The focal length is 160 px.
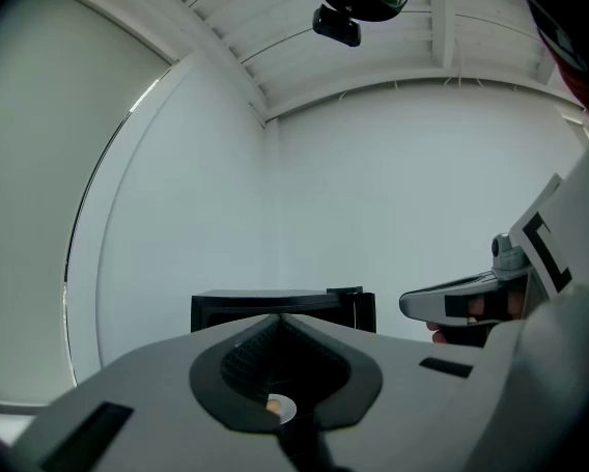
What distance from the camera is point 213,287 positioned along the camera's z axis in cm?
71.5

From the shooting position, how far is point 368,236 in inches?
38.11

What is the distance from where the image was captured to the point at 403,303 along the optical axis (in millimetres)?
151

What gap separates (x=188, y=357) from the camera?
4.7cm

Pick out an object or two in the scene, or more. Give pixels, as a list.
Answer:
- plate (288, 408)

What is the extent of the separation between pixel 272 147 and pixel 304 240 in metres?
0.984

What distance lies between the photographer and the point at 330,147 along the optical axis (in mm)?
1228

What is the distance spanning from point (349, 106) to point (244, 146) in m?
1.124

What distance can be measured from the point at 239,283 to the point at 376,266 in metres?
0.850

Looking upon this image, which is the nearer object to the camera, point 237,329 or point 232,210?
point 237,329

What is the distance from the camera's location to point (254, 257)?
1.065 meters

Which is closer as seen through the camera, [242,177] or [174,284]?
[174,284]

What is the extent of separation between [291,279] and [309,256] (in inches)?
7.93

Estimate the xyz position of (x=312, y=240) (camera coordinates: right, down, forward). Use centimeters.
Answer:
(12.7, 2.9, 109.0)

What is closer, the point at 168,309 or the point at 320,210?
the point at 168,309

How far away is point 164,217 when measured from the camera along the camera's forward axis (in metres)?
0.538

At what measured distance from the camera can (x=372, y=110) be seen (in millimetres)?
1169

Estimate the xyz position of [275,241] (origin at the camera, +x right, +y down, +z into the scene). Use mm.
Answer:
(-140, 38, 1132)
